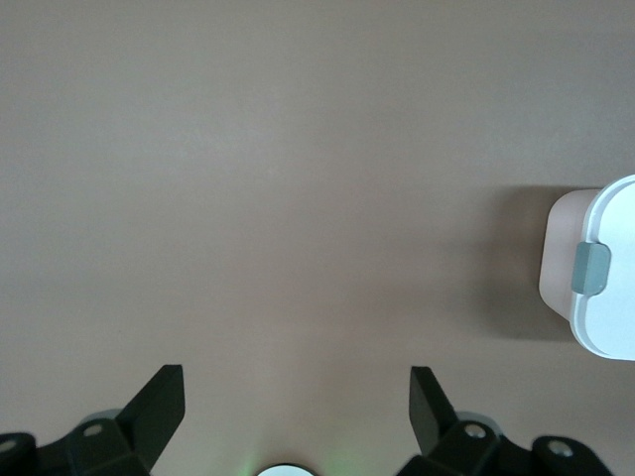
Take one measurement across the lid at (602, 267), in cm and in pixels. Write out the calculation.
True size ≈ 21.1 cm
Opposite edges: (602, 190), (602, 355)
Size in pixels = 355 - 190 = 165 px
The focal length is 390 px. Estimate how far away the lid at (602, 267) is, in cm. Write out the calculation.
Depth = focal length · true size / size in pixels = 390 · 21.1 / 165 = 49.9 cm
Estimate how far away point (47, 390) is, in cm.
68.8
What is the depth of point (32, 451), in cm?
10.1
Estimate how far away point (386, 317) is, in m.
0.650
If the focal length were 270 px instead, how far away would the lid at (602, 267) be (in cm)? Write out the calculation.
Depth = focal length · true size / size in pixels = 270 · 21.1 / 165 = 34.5 cm
